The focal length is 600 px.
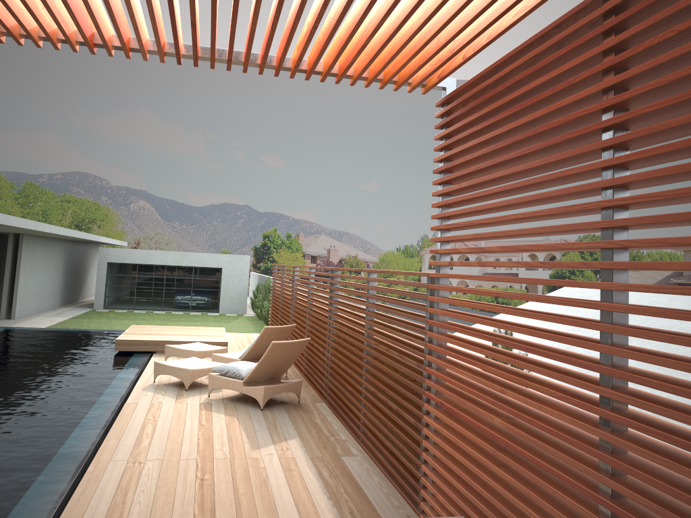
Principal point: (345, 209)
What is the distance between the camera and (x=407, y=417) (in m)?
4.62

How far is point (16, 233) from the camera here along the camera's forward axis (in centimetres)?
2121

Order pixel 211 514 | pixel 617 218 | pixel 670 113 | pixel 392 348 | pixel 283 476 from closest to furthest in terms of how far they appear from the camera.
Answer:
1. pixel 670 113
2. pixel 617 218
3. pixel 211 514
4. pixel 283 476
5. pixel 392 348

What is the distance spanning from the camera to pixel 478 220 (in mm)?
3653

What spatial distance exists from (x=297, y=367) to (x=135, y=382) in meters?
2.71

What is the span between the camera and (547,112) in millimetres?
2983

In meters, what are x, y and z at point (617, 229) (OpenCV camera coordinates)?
(1.14, 0.09, 2.49)

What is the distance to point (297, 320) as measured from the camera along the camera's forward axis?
10.4m

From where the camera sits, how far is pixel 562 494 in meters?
2.63

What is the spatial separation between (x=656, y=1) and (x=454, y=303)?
2215mm

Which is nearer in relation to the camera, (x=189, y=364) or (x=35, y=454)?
(x=35, y=454)

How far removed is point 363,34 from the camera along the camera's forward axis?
358cm

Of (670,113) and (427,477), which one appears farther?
(427,477)

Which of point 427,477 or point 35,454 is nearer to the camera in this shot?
point 427,477

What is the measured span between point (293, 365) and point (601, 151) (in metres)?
8.59

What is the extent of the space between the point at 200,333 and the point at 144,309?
16437mm

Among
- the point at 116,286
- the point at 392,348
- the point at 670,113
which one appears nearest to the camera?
the point at 670,113

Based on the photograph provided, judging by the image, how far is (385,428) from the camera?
17.0ft

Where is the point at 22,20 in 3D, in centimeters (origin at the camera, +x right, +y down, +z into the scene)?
(-190, -111, 352)

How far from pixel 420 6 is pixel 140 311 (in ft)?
84.6

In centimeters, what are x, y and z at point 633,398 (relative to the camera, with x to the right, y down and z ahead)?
(109, 72, 225)

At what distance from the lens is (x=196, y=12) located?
3272mm

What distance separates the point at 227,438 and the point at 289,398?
2005 millimetres
